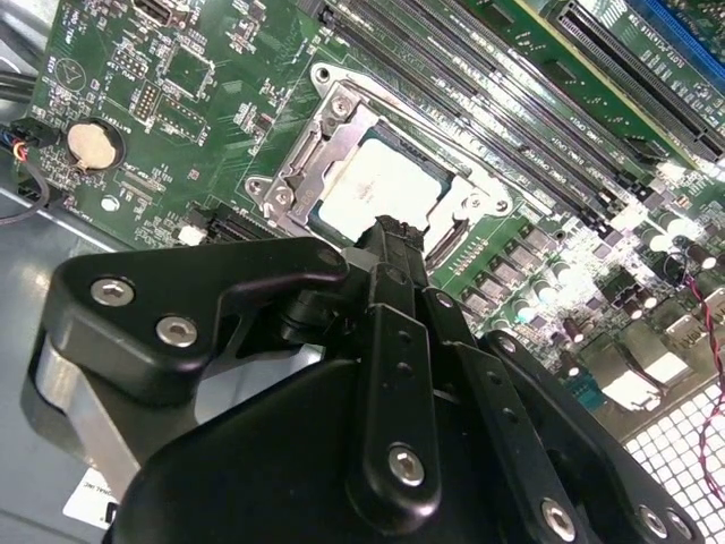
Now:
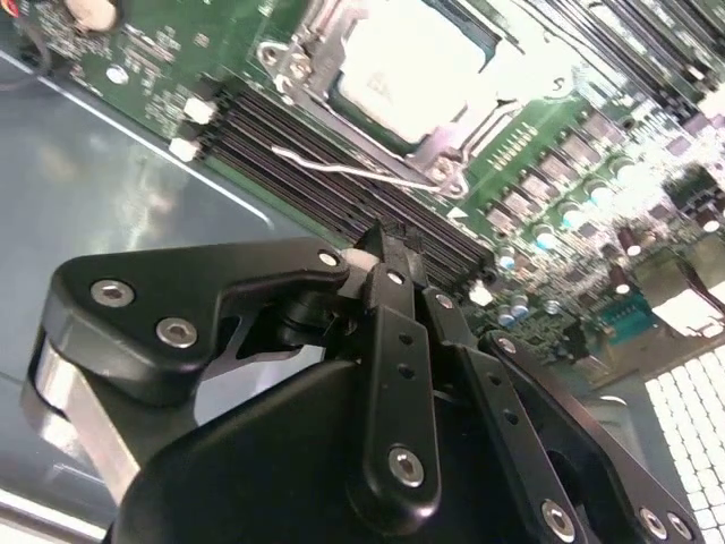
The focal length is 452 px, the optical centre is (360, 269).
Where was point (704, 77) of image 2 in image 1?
[612, 201]
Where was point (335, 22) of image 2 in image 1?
[315, 162]
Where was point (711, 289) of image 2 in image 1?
[647, 368]
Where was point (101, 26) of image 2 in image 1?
[102, 165]
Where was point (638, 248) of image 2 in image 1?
[581, 336]
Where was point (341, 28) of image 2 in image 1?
[321, 167]
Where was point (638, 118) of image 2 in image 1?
[567, 230]
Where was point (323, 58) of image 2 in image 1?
[304, 189]
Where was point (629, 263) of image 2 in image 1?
[575, 348]
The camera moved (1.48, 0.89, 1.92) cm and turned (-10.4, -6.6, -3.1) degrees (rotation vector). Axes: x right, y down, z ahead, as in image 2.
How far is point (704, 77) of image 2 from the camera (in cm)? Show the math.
Same point in image 1: (612, 201)
Lens distortion: small
Corrected for the turn = (612, 201) rotated by (10.4, 6.6, 3.1) degrees = (705, 122)
Parallax in y = 122 − 77 = 45 px
Pixels from centre = 122 − 269 = -147 px
Depth = (focal length × move down − pixels from centre × move ahead) / parallax = (452 × 0.89 − (-147) × 1.92) / 45 = (402.28 − (-282.24)) / 45 = 684.52 / 45 = 15.2 cm
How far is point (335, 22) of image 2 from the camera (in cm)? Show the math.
Same point in image 1: (315, 162)
Lens distortion: small
Corrected for the turn = (315, 162) rotated by (10.4, 6.6, 3.1) degrees = (375, 70)
Parallax in y = 70 − 22 = 48 px
Pixels from centre = 70 − 269 = -199 px
Depth = (focal length × move down − pixels from centre × move ahead) / parallax = (452 × 0.89 − (-199) × 1.92) / 48 = (402.28 − (-382.08)) / 48 = 784.36 / 48 = 16.3 cm
